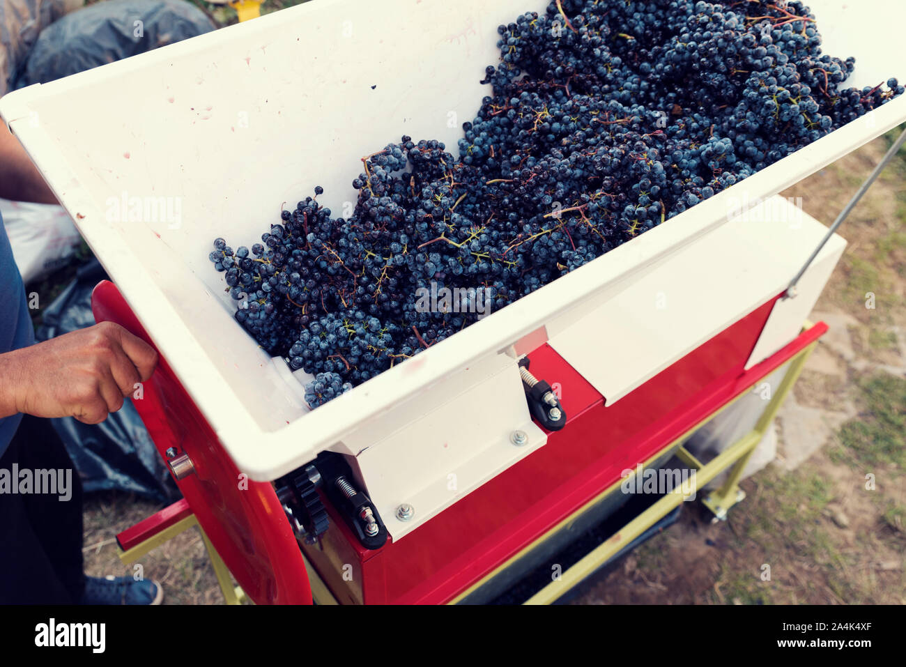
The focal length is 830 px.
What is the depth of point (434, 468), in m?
0.935
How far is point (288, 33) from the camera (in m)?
1.044
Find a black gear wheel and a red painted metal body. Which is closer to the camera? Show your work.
Black gear wheel: at (304, 501), depth ~ 87.6 cm
Red painted metal body: at (486, 506), depth ~ 101.5 cm
Depths: 87.6 < 101.5
Closer to the camera: black gear wheel
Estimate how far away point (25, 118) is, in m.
0.908
